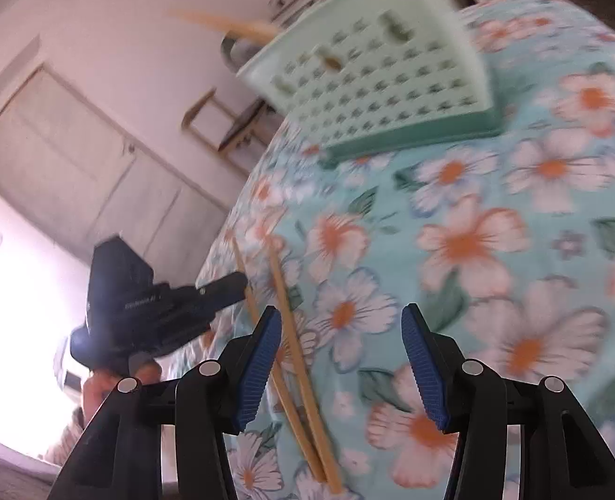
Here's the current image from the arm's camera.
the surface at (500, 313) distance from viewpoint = 0.09 m
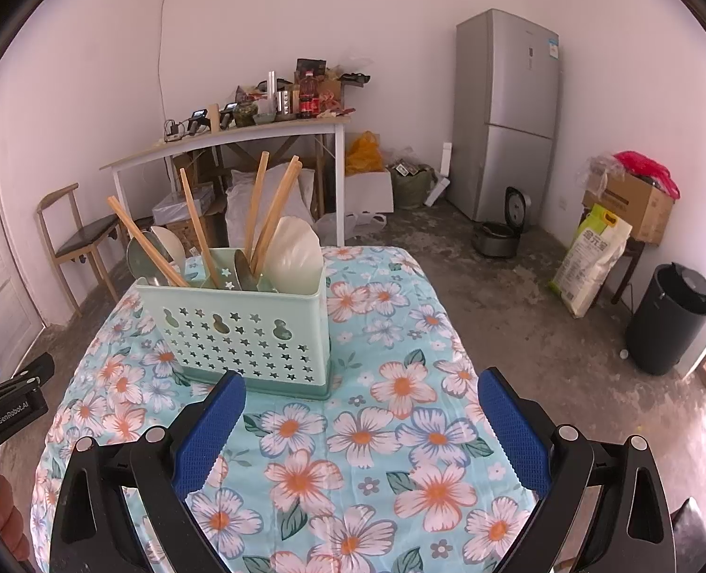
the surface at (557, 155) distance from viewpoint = 1.56 m
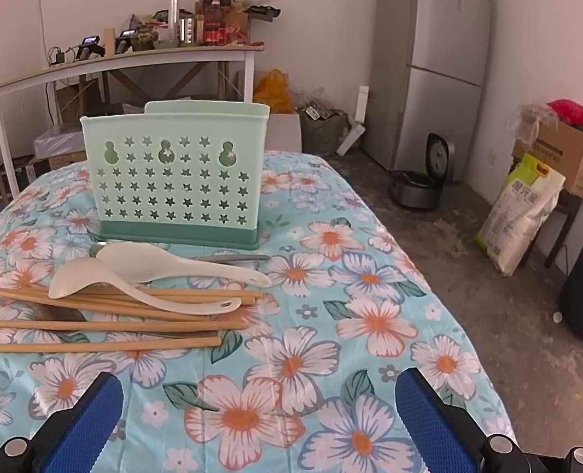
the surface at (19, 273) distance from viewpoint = 0.25 m
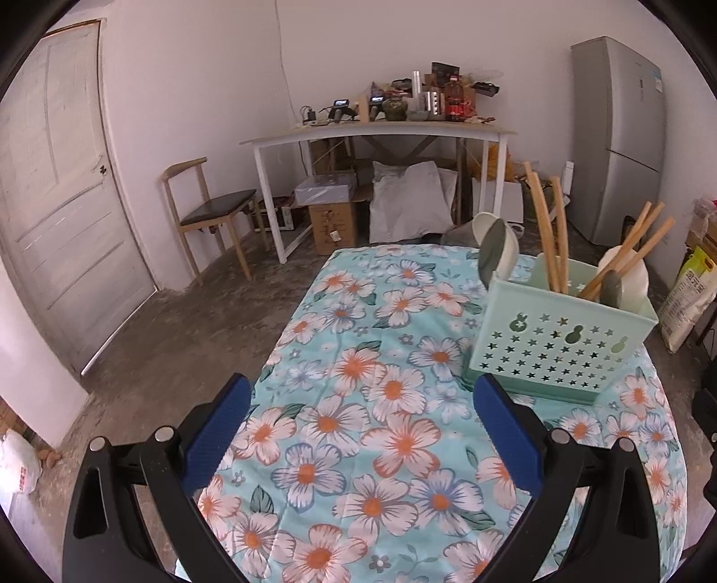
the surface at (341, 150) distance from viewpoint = 1.82 m
